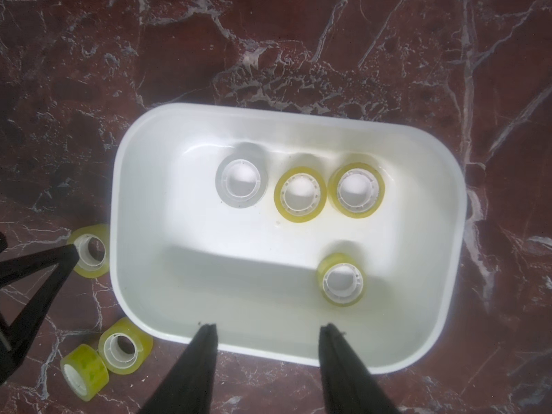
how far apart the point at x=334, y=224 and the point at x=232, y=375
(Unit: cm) 18.4
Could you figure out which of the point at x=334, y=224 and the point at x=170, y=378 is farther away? point at x=334, y=224
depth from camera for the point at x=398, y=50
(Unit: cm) 21.2
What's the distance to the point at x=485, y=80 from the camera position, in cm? 21.3
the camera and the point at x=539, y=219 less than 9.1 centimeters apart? no
